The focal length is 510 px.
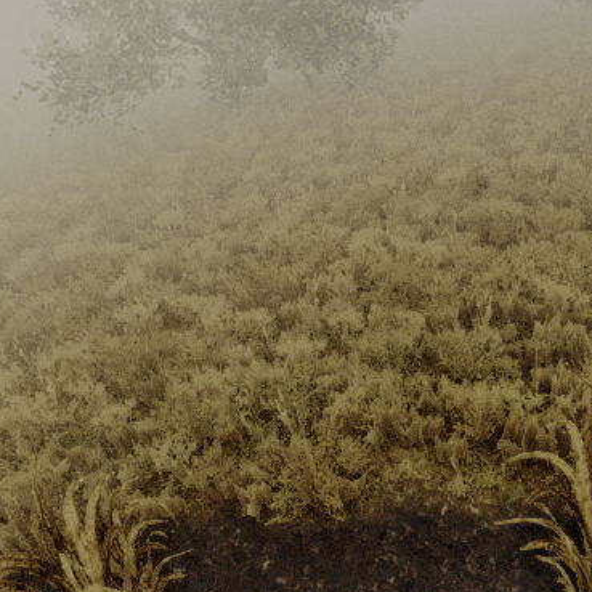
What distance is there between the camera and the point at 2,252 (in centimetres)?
1049

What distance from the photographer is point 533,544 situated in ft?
10.4

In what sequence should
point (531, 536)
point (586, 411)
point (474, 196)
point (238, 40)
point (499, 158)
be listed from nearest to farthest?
point (531, 536) < point (586, 411) < point (474, 196) < point (499, 158) < point (238, 40)

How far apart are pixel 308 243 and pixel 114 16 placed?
1036cm

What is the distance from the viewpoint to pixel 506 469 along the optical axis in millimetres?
4248

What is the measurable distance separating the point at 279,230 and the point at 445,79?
11643mm

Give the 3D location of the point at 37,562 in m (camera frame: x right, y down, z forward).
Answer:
(-1.29, 1.33, 2.88)

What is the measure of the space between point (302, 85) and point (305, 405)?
58.7 feet

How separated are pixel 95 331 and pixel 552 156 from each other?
823cm

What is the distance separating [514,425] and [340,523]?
1624 millimetres

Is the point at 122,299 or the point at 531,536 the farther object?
the point at 122,299

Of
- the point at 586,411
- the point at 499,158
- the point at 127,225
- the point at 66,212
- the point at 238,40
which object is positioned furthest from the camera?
the point at 238,40

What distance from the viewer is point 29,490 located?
16.2 ft

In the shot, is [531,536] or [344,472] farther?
[344,472]

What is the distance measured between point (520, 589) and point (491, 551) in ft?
1.00

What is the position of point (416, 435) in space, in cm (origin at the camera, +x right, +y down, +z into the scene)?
(110, 124, 467)

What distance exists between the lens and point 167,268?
28.4 feet

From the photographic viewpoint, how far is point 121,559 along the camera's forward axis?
12.0ft

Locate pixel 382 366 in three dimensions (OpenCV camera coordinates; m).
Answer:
(0.92, 0.71, 5.33)

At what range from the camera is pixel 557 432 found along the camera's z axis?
13.7ft

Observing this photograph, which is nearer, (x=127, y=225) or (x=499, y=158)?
(x=499, y=158)

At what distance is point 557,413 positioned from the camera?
4224 millimetres

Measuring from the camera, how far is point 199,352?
229 inches
